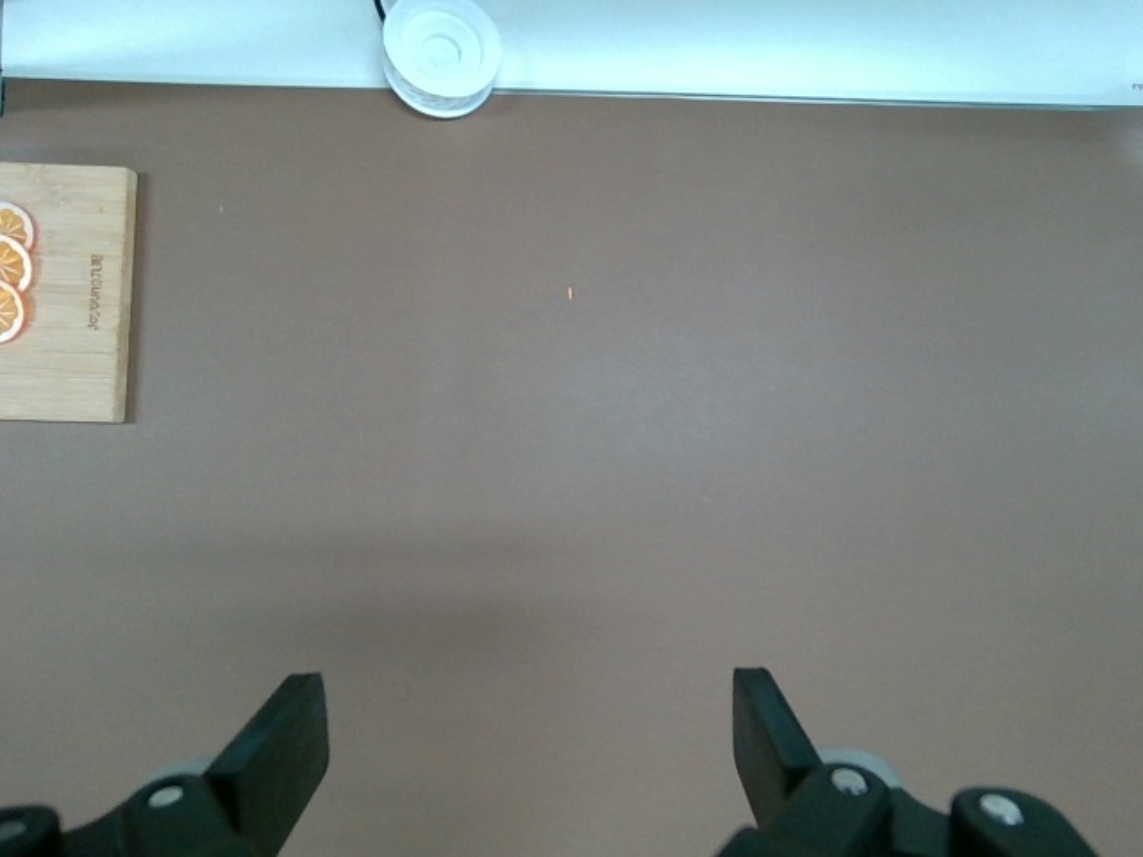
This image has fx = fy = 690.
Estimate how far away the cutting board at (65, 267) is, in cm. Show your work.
Physical size ≈ 23.4 cm
Opposite edges: (59, 420), (69, 167)
Size in the image = √((69 - 59)² + (420 - 167)²) = 253 px
Distance from the camera = focal length · physical size / size in the image = 690 · 23.4 / 253 = 63.8 cm
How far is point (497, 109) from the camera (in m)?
0.65
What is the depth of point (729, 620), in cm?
64.6
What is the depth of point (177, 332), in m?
0.65
